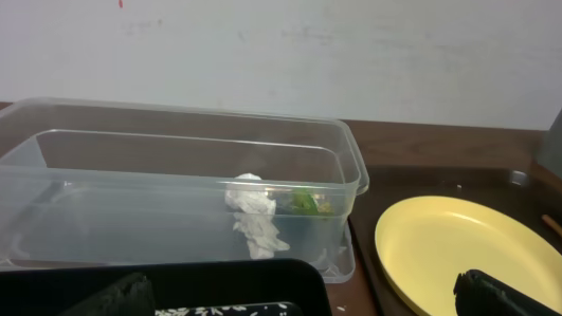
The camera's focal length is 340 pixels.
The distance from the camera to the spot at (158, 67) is 563 millimetres.
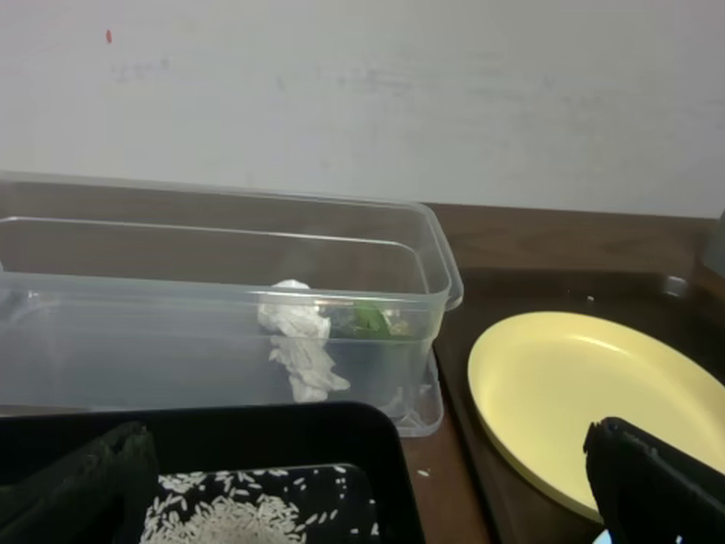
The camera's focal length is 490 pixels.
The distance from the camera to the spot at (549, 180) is 619 millimetres.
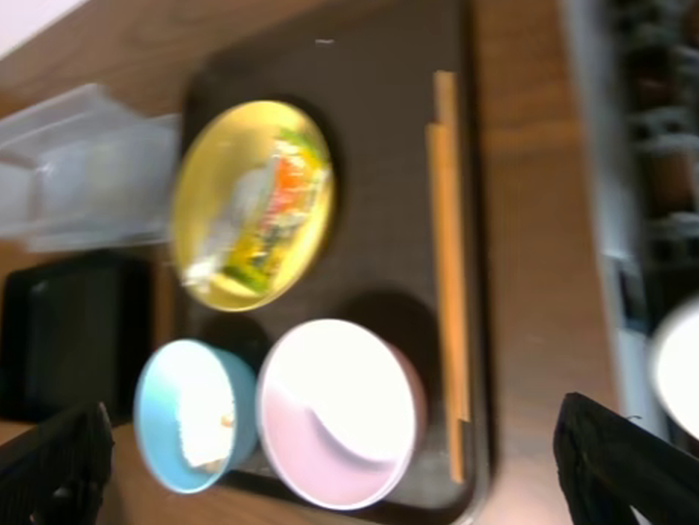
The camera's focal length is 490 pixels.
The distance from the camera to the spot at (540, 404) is 297 millimetres.
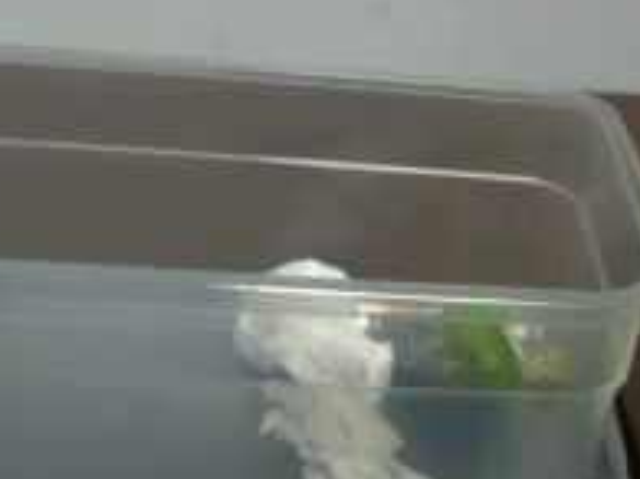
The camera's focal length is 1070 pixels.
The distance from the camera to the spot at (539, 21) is 584 millimetres.
